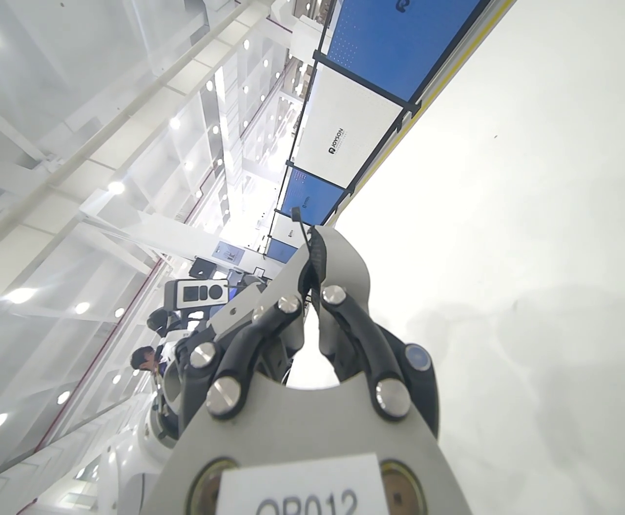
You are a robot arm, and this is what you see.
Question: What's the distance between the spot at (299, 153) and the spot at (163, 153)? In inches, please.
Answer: My estimate is 189.7 in.

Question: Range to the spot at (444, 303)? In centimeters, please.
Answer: Looks like 20.7 cm.

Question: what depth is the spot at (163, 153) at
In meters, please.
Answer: Estimated at 5.733 m.

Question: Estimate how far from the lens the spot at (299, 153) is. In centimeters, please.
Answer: 301.7 cm, roughly.

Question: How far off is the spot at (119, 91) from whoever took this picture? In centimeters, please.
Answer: Maybe 435.1 cm.

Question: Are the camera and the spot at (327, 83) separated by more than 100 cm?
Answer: Yes

